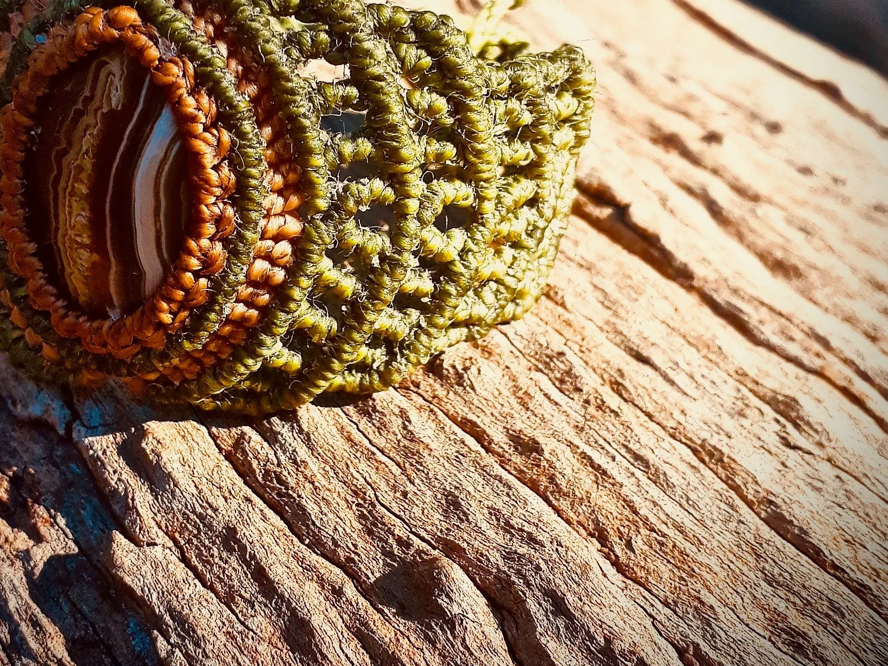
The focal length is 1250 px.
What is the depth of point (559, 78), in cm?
15.1
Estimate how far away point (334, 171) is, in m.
0.137
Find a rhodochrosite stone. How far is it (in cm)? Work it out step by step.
Location: (107, 183)
Opposite edges: (104, 55), (110, 314)
Span in pixels = √((110 - 104)² + (314 - 55)²) = 259 px
True span ≈ 2.8 cm
Depth = focal length · true span / span in pixels = 1250 · 2.8 / 259 = 13.5 cm
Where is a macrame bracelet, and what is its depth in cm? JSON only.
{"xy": [240, 166], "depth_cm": 13.0}
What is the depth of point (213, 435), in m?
0.150
